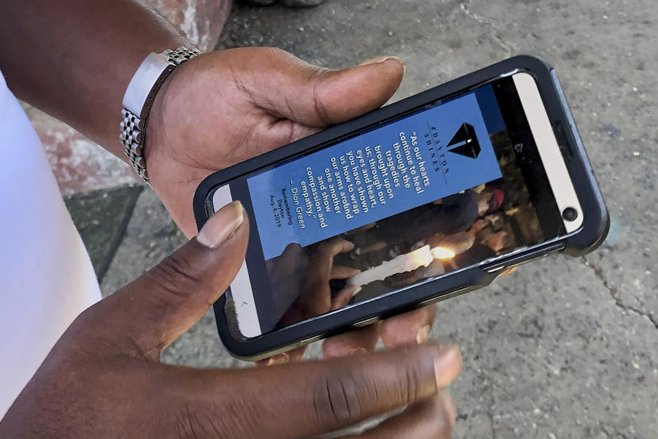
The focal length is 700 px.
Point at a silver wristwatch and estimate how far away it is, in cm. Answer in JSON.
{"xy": [145, 101], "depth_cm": 29.6}
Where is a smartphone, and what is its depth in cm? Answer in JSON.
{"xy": [406, 207], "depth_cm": 24.8}
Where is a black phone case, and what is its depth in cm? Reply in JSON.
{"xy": [454, 279], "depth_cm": 23.9}
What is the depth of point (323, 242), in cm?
25.8
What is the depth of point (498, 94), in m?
0.25
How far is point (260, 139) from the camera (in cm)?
29.4
